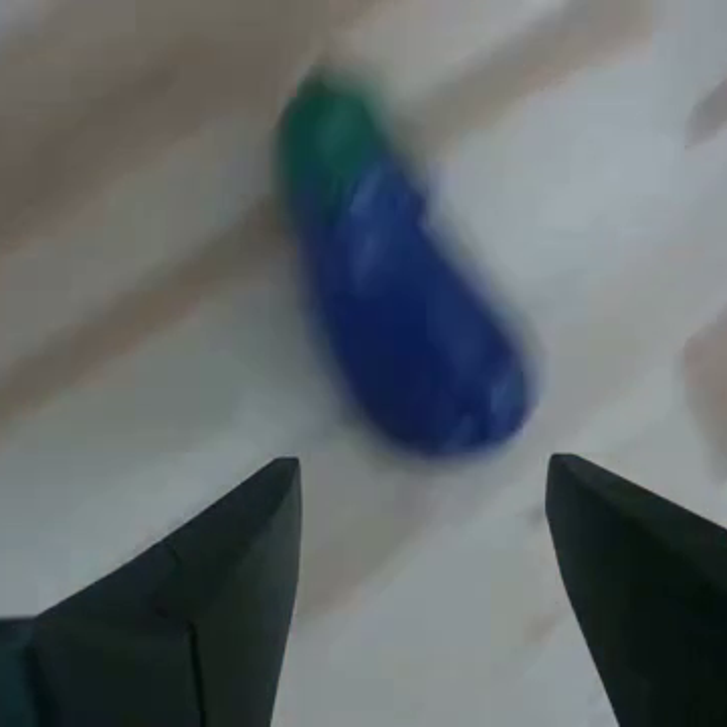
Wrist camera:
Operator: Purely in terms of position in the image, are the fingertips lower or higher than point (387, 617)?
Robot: higher
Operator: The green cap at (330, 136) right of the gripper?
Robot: nope
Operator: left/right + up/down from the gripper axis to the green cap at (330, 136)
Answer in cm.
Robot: 2 cm left, then 5 cm up
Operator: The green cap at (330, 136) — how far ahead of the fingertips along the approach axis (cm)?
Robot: 1 cm
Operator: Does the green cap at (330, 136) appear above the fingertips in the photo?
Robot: yep
